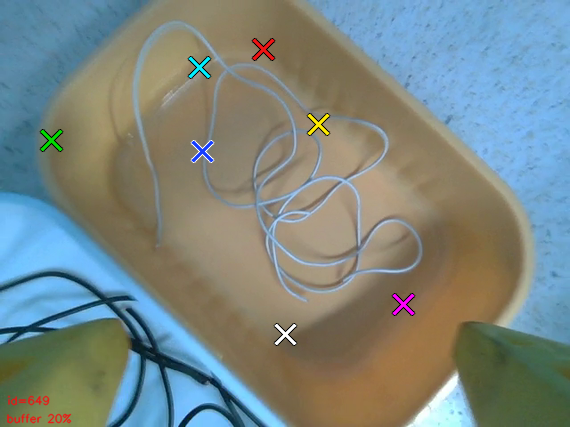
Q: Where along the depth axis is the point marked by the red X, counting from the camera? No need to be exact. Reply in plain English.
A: In camera coordinates, the point marked by the red X has a depth of 228 mm.
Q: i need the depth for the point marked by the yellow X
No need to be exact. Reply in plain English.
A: From where the picture was taken, the point marked by the yellow X is about 237 mm away.
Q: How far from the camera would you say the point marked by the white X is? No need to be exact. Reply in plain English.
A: The camera sees the point marked by the white X at a depth of 224 mm.
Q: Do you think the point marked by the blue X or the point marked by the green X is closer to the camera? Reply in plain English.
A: Of the point marked by the green X and the point marked by the blue X, the one nearer the lens is the point marked by the green X.
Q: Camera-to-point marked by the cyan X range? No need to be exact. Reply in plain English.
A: The range from the camera to the point marked by the cyan X is 231 mm.
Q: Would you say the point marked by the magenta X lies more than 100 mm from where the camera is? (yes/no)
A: yes
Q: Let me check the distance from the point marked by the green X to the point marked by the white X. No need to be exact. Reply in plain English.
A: The 3D distance between the point marked by the green X and the point marked by the white X comes to 173 mm.
